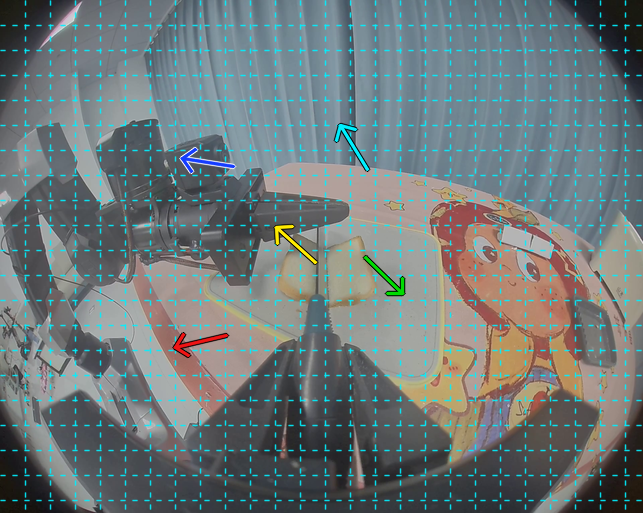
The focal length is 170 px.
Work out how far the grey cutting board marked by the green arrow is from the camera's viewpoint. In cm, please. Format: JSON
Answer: {"answer_cm": 16.0}
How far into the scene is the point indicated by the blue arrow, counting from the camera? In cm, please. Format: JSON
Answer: {"answer_cm": 8.3}
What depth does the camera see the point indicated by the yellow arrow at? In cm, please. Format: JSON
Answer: {"answer_cm": 12.8}
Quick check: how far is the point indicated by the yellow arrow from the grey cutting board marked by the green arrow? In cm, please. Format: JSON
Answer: {"answer_cm": 13.1}
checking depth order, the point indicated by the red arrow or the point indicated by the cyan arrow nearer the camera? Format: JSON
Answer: {"answer": "point indicated by the red arrow"}
